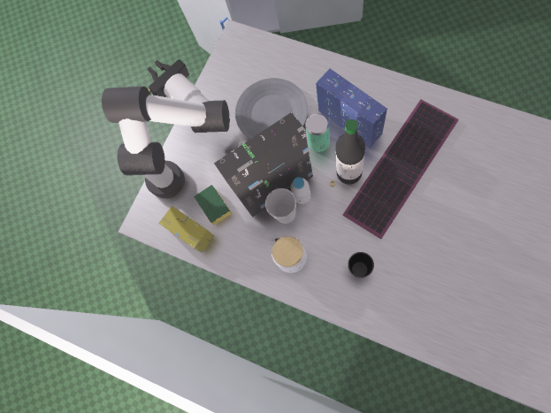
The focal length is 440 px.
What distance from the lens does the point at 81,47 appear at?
2.371 meters

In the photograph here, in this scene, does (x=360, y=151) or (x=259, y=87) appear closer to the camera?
(x=360, y=151)

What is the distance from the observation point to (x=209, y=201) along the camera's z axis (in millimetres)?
1301

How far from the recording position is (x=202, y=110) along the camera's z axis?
48.07 inches

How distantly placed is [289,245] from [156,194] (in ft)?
1.458

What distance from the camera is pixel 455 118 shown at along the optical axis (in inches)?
50.74

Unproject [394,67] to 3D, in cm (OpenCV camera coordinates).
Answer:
(56.7, -65.8, 208.5)

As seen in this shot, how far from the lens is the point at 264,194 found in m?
1.211

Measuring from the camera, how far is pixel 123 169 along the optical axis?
1186 mm

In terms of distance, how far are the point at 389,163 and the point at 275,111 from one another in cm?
39.0

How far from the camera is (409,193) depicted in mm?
1243

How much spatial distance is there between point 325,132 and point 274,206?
0.829ft

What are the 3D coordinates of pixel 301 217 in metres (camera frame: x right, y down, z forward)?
(0.075, 0.031, 1.284)

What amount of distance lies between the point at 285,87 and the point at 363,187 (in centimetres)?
40.8

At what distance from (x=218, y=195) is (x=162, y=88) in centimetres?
33.3

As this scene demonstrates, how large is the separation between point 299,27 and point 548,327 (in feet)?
5.670

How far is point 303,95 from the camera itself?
1371 millimetres

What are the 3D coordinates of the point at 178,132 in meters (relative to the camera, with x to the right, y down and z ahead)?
(-0.305, -0.233, 1.423)

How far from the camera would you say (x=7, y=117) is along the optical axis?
7.576ft
